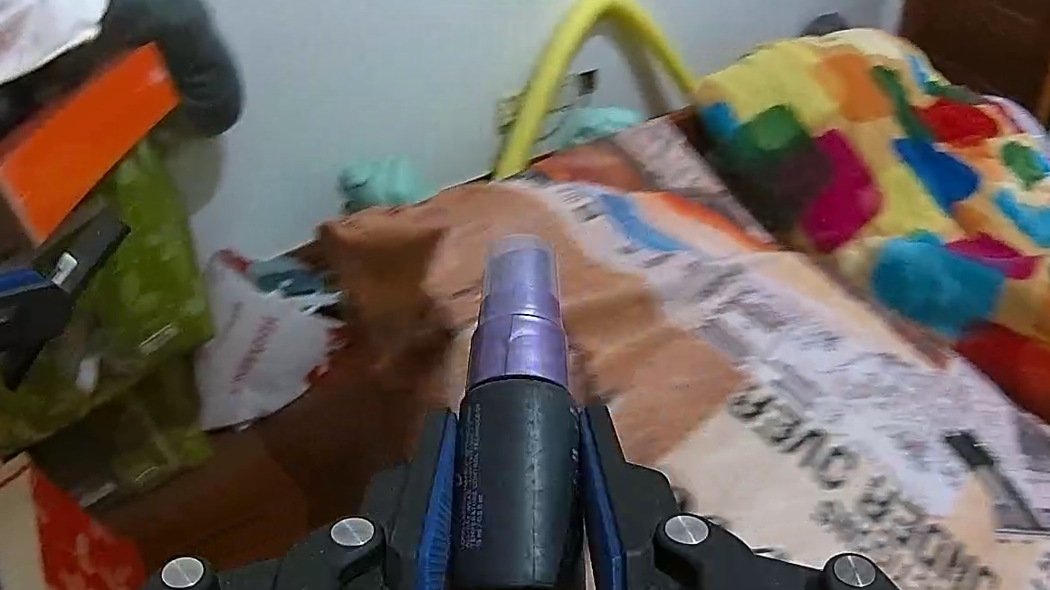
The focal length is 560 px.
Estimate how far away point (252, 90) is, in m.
0.968
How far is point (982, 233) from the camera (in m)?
0.540
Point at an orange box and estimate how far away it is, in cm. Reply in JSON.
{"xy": [105, 116], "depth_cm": 45.8}
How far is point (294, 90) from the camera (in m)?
1.014
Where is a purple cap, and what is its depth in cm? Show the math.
Position in the image: (517, 332)
Endpoints: (480, 311), (559, 311)
Span in pixels = 559 - 480 = 79 px
Actual span: about 1.8 cm
Depth = focal length * actual span / span in pixels = 560 * 1.8 / 79 = 12.8 cm
